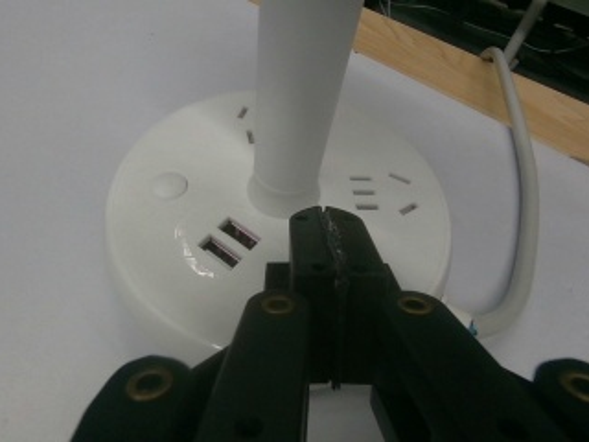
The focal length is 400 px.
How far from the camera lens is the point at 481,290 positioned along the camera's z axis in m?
0.16

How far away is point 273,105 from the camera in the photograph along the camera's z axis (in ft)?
0.29

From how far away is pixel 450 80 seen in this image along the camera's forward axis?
0.921ft

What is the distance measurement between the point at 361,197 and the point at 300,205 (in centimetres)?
2.5

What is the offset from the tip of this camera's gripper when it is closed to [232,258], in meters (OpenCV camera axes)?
(-0.024, 0.005, 0.005)

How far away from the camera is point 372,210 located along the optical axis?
0.438 feet

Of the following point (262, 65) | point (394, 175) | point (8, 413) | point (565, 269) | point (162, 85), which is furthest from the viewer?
point (162, 85)

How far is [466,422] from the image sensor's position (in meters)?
0.05

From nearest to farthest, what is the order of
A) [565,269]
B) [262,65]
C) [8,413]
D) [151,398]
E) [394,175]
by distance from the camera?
[151,398]
[262,65]
[8,413]
[394,175]
[565,269]

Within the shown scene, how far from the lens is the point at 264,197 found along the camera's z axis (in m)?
0.13

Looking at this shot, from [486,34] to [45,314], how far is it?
1.94 meters

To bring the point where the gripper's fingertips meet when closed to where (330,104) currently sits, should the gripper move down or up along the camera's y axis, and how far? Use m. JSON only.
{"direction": "up", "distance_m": 0.032}

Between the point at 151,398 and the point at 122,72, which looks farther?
the point at 122,72

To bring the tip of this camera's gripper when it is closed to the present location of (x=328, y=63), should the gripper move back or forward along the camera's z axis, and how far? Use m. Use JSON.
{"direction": "back", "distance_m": 0.031}

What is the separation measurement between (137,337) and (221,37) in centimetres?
18.7

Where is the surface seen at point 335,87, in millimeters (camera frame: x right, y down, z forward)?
(9, -28, 85)

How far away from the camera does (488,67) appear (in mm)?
295

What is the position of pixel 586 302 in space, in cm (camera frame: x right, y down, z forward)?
(11.4, 3.2, 15.9)

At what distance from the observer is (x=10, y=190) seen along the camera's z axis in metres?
0.16

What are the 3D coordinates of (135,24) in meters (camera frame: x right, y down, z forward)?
(-0.097, -0.120, 0.240)

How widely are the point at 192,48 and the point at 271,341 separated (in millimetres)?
214

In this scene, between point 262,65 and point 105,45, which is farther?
point 105,45

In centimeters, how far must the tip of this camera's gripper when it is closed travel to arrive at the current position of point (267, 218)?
2.2

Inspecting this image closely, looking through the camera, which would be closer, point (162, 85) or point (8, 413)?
point (8, 413)

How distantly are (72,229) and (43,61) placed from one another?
0.12 m

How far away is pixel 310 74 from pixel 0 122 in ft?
0.56

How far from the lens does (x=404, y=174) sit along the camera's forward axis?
14.7 centimetres
